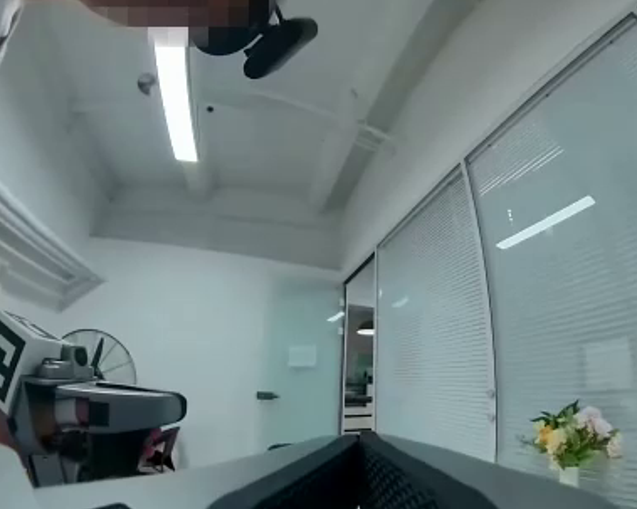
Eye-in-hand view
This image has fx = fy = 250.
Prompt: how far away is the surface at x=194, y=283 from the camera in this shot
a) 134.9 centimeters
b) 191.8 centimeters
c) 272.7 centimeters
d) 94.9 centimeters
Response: c

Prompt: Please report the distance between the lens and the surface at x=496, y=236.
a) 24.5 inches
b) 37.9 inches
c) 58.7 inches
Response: b

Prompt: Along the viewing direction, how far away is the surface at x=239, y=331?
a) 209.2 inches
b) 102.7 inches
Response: b

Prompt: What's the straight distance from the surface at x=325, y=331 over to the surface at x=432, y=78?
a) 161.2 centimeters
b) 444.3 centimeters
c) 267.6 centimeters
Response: c

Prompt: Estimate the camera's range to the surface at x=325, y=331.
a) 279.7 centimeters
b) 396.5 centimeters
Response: a

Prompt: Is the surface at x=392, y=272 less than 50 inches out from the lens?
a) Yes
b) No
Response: b

